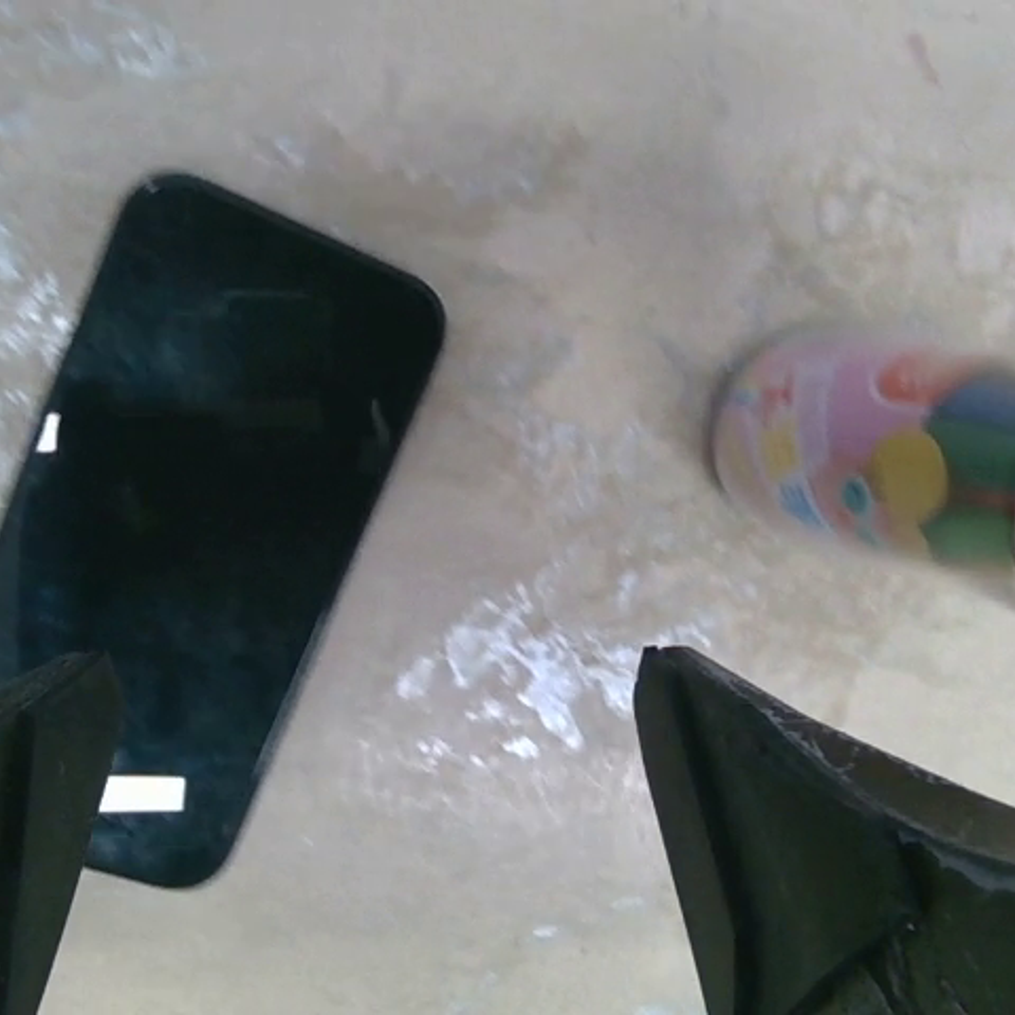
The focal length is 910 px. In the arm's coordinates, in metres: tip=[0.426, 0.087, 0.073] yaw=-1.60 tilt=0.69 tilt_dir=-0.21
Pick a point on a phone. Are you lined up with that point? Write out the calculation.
Phone: pixel (248, 358)
Going straight down, the gripper lands at: (355, 584)
Error right in the picture ≈ -0.021 m
Error up in the picture ≈ 0.050 m
Picture right, in the arm's axes = (cos(yaw), sin(yaw)) = (cos(-1.60), sin(-1.60)) = (-0.029, -1.000)
Picture up, in the arm's axes = (-sin(yaw), cos(yaw)) = (1.000, -0.029)
Move = error right * picture right + error up * picture up = -0.021 * (-0.029, -1.000) + 0.050 * (1.000, -0.029) = (0.051, 0.020) m
Target = tip + move = (0.426, 0.087) + (0.051, 0.020) = (0.477, 0.107) m
Distance to move = sqrt(0.051^2 + 0.020^2) = 0.055 m
Lined up (within 0.02 m)? 0.055 >= 0.02, so no
